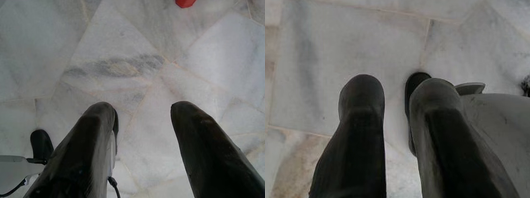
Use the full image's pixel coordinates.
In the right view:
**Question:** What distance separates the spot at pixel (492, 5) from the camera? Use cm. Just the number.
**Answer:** 60.9

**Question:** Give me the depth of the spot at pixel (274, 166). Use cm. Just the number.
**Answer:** 67.1

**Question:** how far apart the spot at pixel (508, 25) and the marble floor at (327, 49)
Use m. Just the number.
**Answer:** 0.414

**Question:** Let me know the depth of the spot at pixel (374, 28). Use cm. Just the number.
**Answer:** 61.3

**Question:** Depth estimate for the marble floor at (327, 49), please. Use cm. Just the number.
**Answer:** 62.1

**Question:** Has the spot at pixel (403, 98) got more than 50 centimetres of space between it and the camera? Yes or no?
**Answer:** Yes.

